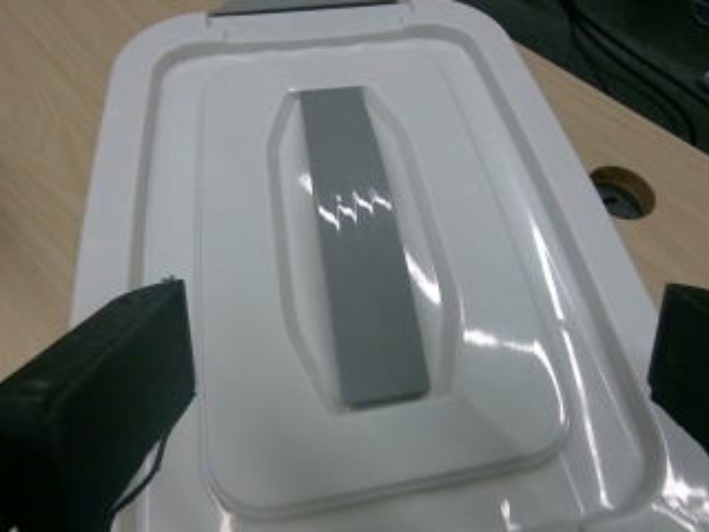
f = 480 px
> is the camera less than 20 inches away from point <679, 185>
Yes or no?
yes
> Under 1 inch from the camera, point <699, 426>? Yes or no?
no
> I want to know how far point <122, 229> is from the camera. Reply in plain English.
It's about 6.6 inches away.
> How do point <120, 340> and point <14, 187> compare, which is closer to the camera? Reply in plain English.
That would be point <120, 340>.
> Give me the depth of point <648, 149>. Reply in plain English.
Its depth is about 14.1 inches.
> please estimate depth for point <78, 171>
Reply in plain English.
Maybe 13.4 inches.
